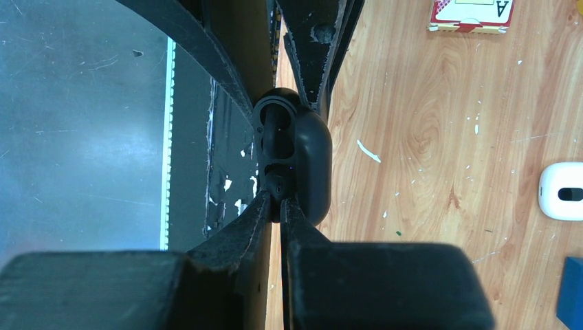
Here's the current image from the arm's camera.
> Could you estimate how far pixel 442,190 is from the camera?
Options: 30.6 cm | 14.1 cm
30.6 cm
> How far away from the viewer does pixel 271,193 sit?
Options: 3.1 cm | 29.3 cm | 13.8 cm | 6.5 cm
13.8 cm
> Between pixel 442,190 and pixel 475,146, how far is it?
Options: 11.8 cm | 5.4 cm | 25.9 cm | 56.9 cm
5.4 cm
> What depth would a depth sensor at the camera report for pixel 475,146?
Options: 29.3 cm | 15.2 cm | 56.4 cm | 7.9 cm
29.3 cm
